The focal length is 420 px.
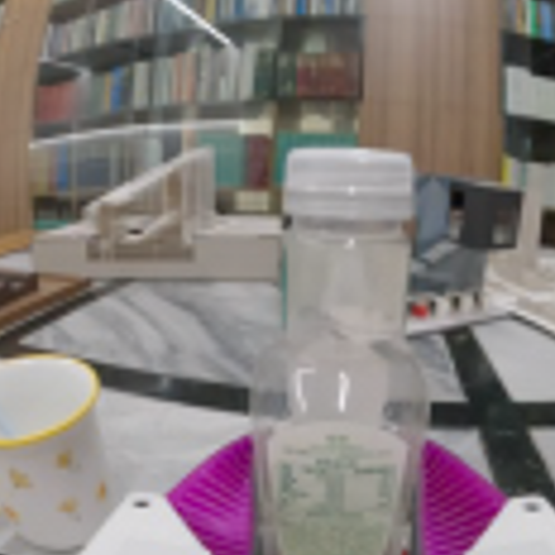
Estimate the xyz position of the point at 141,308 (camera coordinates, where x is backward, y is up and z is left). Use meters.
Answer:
(-0.638, -0.048, 0.217)

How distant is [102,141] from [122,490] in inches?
100.96

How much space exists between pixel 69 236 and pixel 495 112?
2038mm

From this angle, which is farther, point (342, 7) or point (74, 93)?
point (74, 93)

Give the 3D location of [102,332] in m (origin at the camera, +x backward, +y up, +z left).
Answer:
(-0.536, -0.074, 0.242)

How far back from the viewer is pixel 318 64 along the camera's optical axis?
6.594 ft

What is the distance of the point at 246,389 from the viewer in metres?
0.399

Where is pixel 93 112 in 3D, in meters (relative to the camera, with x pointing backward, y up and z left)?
(-2.361, 1.048, 1.221)

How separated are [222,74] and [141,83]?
21.10 inches

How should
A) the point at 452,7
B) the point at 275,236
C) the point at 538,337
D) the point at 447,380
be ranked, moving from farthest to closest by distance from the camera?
the point at 452,7, the point at 275,236, the point at 538,337, the point at 447,380

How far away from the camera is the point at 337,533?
12.7 centimetres

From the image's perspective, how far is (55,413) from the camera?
0.227m

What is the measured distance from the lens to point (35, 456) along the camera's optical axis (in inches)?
6.30

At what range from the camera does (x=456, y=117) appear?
190.6 cm

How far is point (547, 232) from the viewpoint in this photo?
2081 mm

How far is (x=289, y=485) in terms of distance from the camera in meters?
0.124

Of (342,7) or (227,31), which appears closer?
(342,7)

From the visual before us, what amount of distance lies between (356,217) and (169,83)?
247.5 cm

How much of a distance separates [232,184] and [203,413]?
2029 mm

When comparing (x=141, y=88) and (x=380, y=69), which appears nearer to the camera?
(x=380, y=69)

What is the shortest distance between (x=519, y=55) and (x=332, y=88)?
3.553 feet

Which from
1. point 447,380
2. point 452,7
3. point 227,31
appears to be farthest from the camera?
point 227,31

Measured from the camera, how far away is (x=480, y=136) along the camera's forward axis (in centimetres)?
190.2
